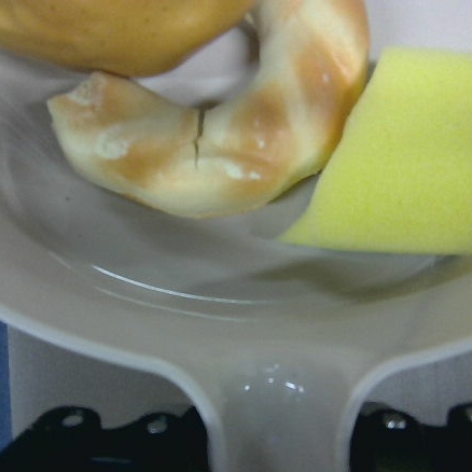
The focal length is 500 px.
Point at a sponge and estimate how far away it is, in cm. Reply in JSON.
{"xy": [408, 182], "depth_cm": 14.1}
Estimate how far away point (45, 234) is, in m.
0.166
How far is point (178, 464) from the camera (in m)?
0.099
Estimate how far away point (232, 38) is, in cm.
16.7
